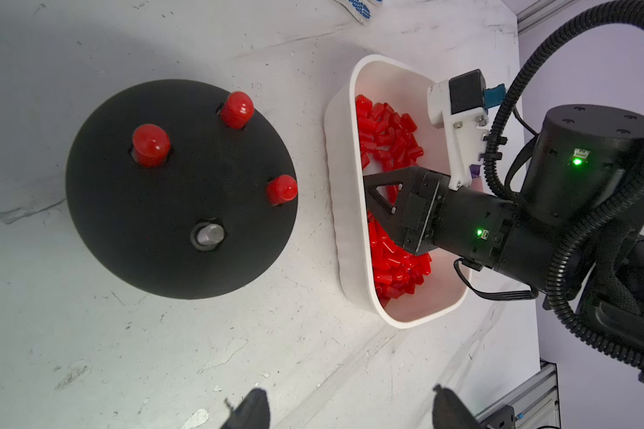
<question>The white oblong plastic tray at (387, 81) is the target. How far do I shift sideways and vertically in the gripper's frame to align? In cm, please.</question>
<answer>right 3.4, then up 8.6</answer>
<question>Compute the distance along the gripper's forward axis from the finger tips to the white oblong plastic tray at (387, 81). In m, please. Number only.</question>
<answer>0.294</answer>
